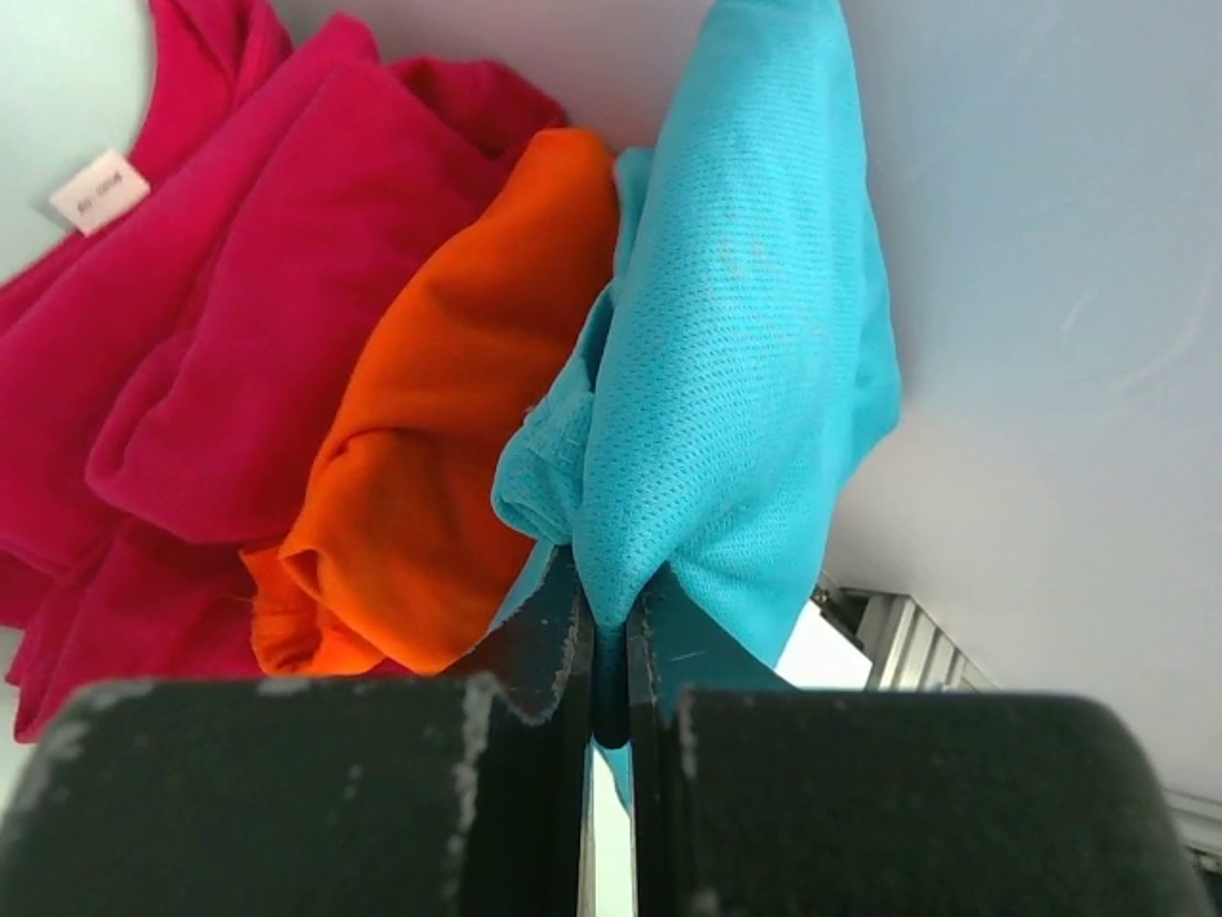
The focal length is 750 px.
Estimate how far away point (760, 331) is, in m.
0.126
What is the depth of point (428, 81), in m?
0.244
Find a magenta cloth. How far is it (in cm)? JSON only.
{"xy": [180, 348], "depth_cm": 20.5}
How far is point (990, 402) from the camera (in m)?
0.298
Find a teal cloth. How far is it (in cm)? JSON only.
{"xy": [728, 386], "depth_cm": 12.0}
